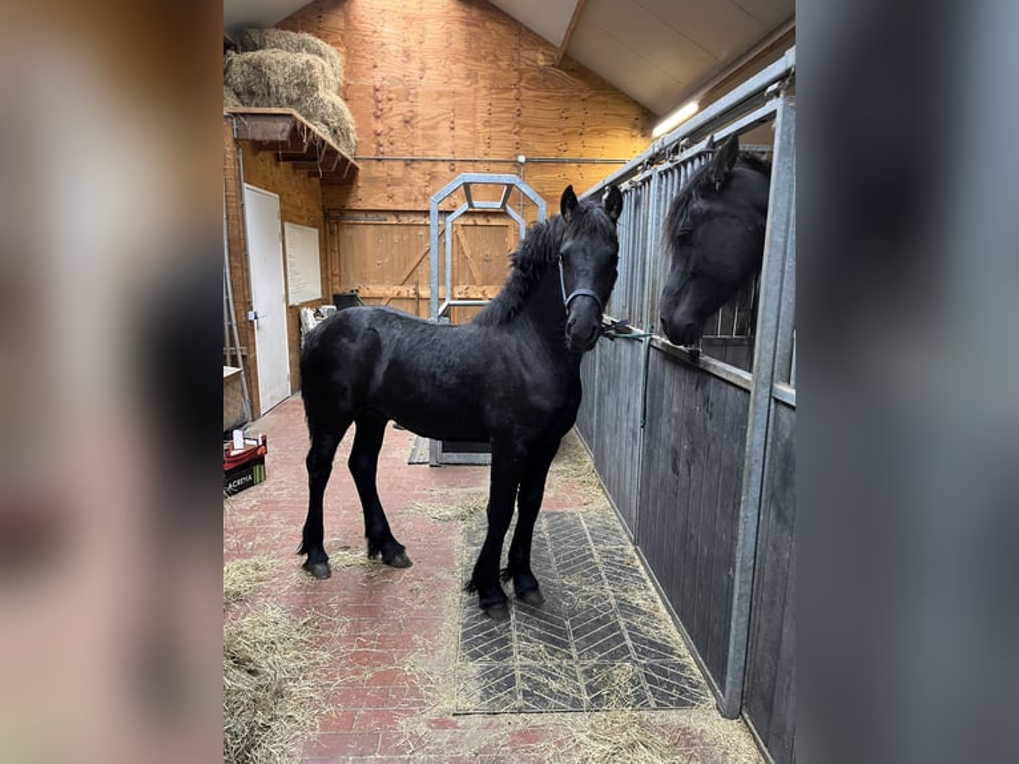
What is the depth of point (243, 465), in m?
3.716
